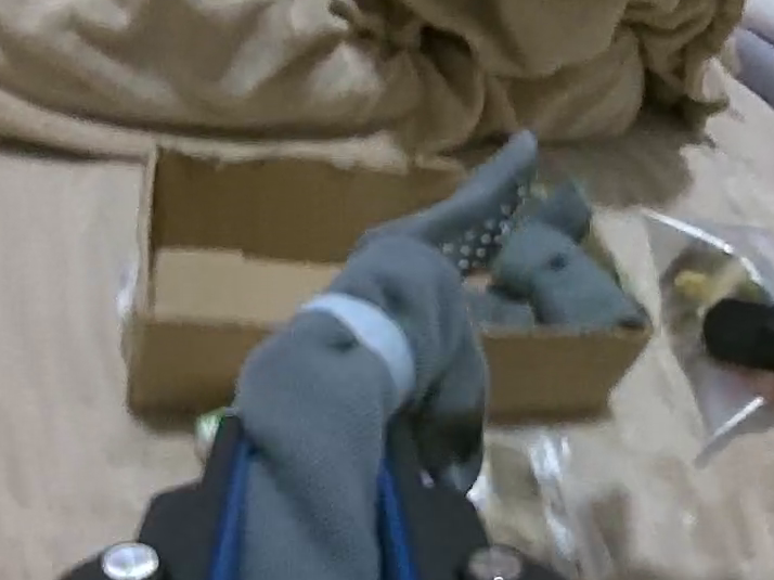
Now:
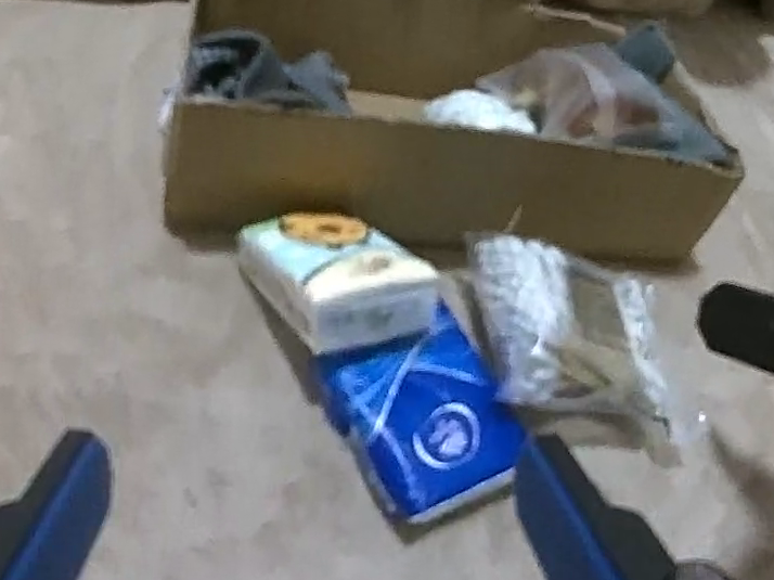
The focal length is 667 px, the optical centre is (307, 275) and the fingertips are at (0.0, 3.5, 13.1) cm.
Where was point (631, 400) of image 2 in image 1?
[545, 554]
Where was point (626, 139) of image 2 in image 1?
[542, 312]
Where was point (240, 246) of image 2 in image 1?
[197, 433]
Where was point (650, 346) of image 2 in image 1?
[562, 502]
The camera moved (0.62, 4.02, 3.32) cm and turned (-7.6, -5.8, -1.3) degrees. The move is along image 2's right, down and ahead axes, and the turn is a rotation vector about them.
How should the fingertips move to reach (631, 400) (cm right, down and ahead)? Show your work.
In image 1: (545, 554)
Lens distortion: too large to triangulate
Depth ~ 21.5 cm
Right of the camera ~ 11.6 cm
Down from the camera ~ 4.5 cm
From the fingertips = (right, down, depth) - fingertips = (11.6, 4.5, 21.5) - (0.0, 3.5, 13.1) = (11.6, 1.0, 8.4) cm
Between the fingers? no
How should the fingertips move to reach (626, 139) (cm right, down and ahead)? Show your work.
In image 1: (542, 312)
Lens distortion: too large to triangulate
Depth ~ 27.0 cm
Right of the camera ~ 14.3 cm
Down from the camera ~ -6.1 cm
From the fingertips = (right, down, depth) - fingertips = (14.3, -6.1, 27.0) - (0.0, 3.5, 13.1) = (14.3, -9.6, 13.9) cm
Between the fingers? no
